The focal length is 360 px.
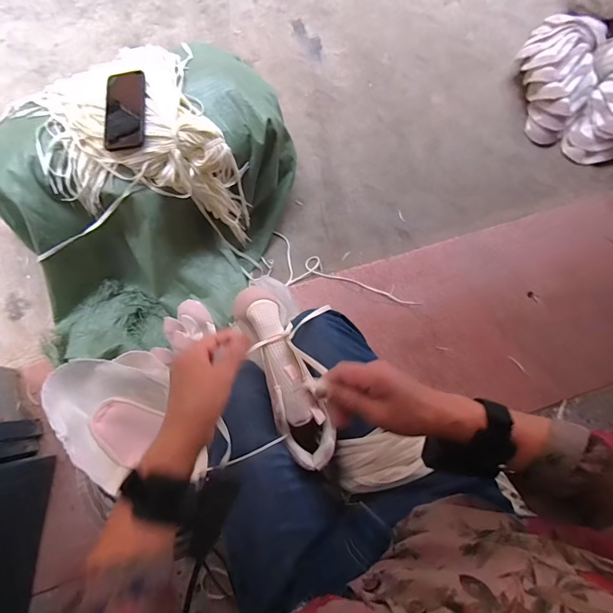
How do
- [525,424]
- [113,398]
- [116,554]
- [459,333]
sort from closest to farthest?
[116,554], [525,424], [113,398], [459,333]

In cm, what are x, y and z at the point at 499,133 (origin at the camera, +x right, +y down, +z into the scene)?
(64.4, -57.8, 121.2)

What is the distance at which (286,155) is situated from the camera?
3.054ft

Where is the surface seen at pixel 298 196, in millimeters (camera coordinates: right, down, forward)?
(-25, -326, 1073)

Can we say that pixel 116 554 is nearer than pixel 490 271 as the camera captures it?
Yes

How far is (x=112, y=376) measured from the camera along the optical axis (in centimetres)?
49.4

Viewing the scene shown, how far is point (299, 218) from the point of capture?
3.441ft

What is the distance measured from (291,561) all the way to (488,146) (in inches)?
50.51

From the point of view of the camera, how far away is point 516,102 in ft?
4.104

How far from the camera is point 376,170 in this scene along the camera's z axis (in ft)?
3.701

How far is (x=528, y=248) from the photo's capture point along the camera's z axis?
1.065 meters

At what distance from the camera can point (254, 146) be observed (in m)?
0.825

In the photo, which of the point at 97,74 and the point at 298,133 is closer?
the point at 97,74

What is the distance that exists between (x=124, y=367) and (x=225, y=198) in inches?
18.59

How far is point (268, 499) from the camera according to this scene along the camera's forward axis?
423 millimetres

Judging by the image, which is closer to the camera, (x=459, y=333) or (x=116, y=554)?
(x=116, y=554)

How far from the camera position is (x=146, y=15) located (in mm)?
1349

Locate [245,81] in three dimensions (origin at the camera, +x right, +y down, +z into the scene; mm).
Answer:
(-143, -525, 844)

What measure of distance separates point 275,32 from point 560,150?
106.9 centimetres

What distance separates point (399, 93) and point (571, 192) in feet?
2.099

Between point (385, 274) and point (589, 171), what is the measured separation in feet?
2.590

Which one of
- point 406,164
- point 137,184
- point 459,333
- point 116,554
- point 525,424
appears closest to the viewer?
point 116,554

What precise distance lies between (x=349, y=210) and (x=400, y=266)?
0.229 meters
